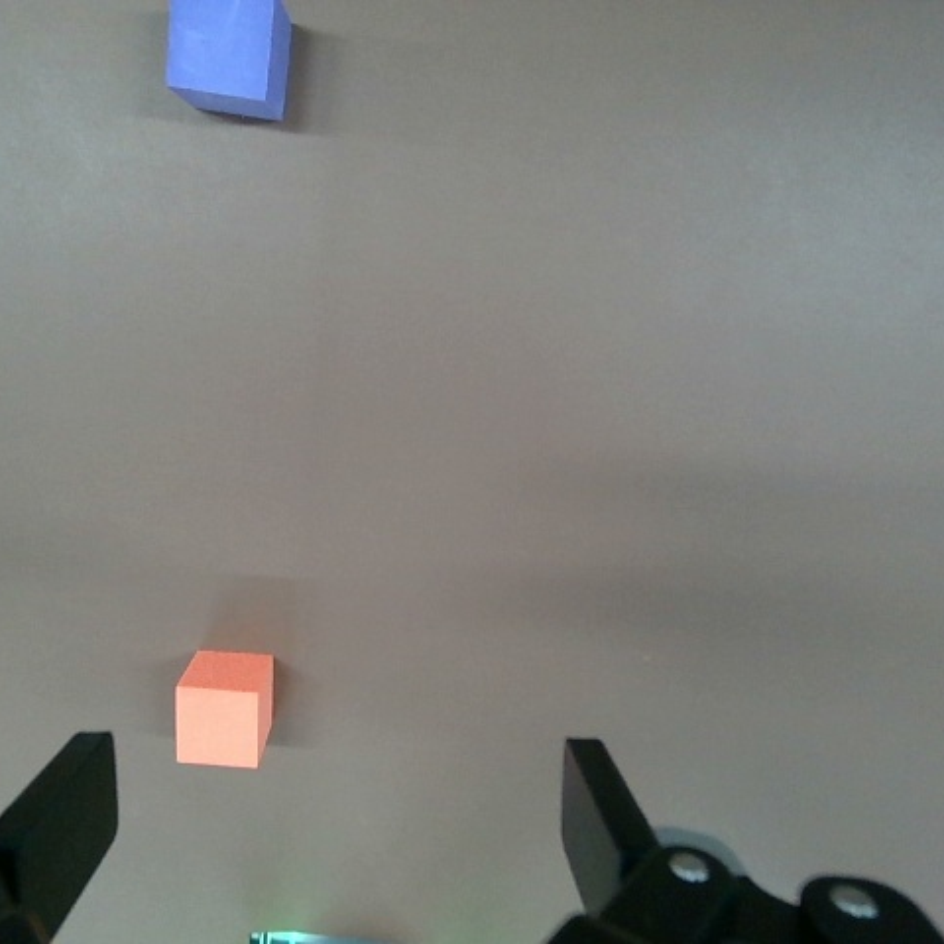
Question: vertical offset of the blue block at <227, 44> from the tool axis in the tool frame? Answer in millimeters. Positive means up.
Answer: 275

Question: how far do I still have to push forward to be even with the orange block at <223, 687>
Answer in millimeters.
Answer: 375

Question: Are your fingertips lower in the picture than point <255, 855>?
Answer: Nope.

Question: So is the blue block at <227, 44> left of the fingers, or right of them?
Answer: left

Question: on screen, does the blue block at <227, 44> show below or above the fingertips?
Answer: Above.

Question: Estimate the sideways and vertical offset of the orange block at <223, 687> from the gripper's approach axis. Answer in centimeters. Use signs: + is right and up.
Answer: -11.1, -13.8

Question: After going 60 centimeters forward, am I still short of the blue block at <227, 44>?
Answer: Nope.

